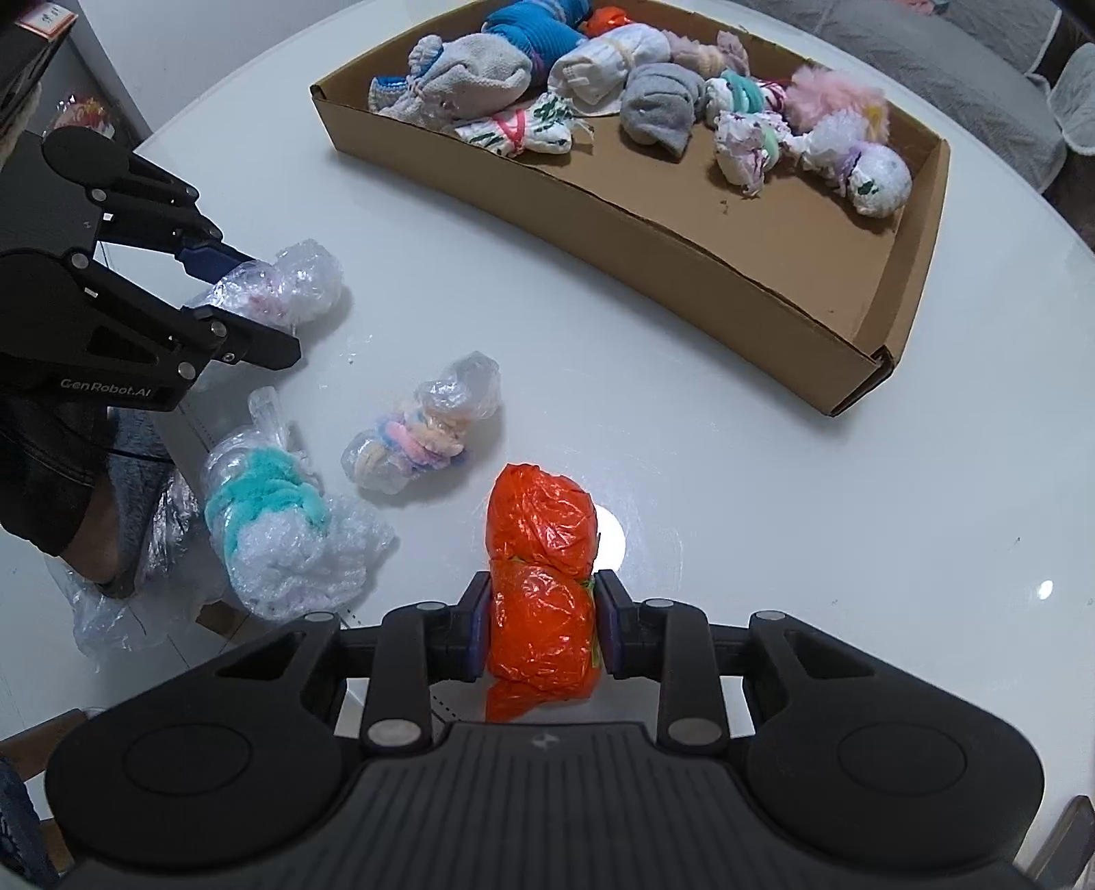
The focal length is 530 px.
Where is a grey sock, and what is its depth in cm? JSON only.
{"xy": [663, 94], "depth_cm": 19.3}
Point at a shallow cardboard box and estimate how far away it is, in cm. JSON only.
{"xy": [812, 289], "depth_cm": 18.2}
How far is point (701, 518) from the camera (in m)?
0.160
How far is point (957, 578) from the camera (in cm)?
14.4
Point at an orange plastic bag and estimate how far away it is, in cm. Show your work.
Pixel: (541, 520)
Opposite edges: (493, 593), (590, 593)
Size in pixels = 590 − 493 = 97 px
True size ≈ 2.4 cm
Depth = focal length × true size ÷ size in pixels = 530 × 2.4 ÷ 97 = 13.1 cm
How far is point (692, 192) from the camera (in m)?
0.201
